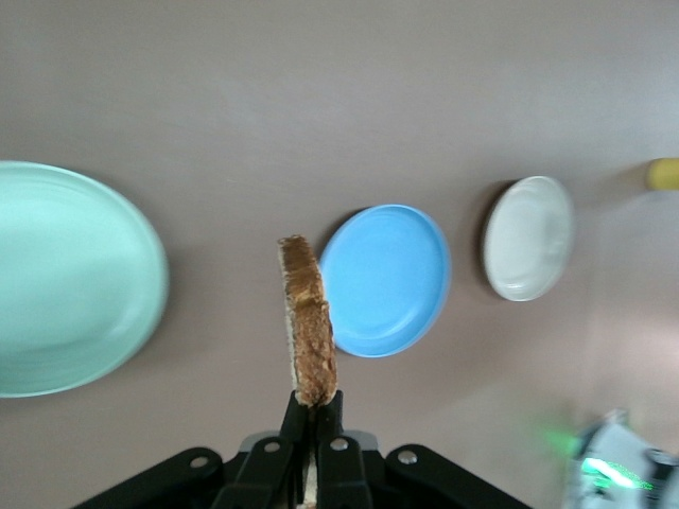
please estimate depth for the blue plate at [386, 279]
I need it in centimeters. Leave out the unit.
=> 54.7
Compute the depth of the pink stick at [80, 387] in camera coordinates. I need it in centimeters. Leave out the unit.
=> No pink stick in this image.
